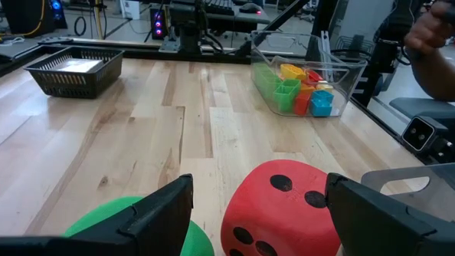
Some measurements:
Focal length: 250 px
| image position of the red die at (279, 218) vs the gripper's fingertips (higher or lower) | Lower |
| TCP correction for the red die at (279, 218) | Right: 16 mm and down: 47 mm |
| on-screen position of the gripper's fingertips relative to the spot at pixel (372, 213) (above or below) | Above |
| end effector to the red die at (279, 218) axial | 37 mm |
